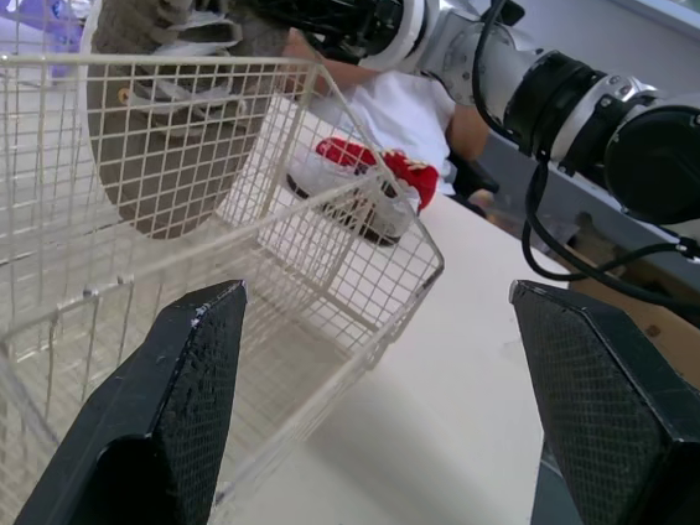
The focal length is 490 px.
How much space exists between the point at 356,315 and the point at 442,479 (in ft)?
0.490

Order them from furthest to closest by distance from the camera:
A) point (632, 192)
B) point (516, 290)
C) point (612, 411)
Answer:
1. point (632, 192)
2. point (516, 290)
3. point (612, 411)

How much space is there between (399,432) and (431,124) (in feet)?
2.816

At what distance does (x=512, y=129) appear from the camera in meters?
0.324

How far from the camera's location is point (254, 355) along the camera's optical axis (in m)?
0.345

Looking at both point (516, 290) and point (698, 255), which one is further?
point (698, 255)

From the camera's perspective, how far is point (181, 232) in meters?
0.330

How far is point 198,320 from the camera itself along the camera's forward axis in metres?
0.074

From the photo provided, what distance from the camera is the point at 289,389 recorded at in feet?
1.104

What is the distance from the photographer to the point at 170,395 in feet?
0.200

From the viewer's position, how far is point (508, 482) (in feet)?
1.163

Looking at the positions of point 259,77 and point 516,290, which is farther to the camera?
point 259,77

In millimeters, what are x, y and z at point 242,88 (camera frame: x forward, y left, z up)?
(274, 61, 98)

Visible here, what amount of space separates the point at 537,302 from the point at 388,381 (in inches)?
11.90

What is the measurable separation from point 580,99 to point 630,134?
3.9 centimetres

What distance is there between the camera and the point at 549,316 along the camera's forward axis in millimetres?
87

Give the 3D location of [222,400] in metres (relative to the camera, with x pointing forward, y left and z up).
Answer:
(0.083, 0.022, -0.024)

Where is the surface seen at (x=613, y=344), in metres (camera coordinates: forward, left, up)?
(0.069, -0.037, -0.012)

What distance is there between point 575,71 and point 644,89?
1.54 inches

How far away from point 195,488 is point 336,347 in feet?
1.057

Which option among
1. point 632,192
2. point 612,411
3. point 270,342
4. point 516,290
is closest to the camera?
point 612,411

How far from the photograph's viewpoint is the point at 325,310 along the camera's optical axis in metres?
0.414
